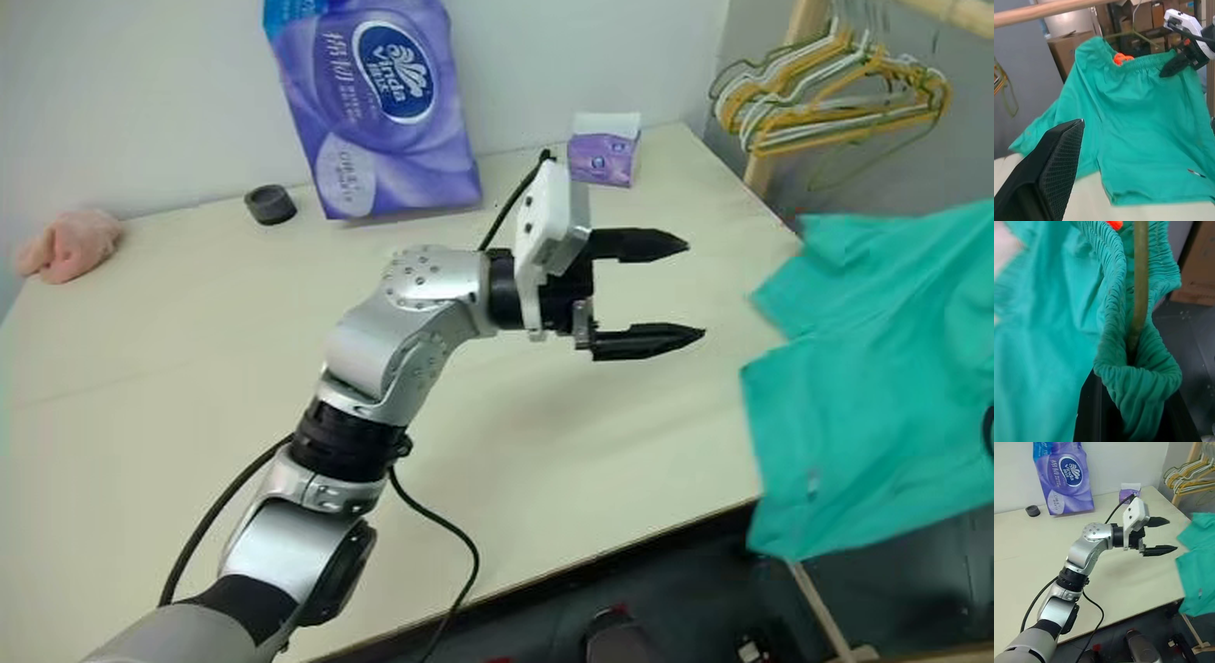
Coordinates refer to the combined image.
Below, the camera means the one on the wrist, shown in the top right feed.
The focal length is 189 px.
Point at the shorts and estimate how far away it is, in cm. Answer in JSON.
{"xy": [1142, 130], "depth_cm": 43.7}
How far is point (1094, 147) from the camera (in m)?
0.432
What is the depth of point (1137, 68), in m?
0.401
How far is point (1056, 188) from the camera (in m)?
0.067
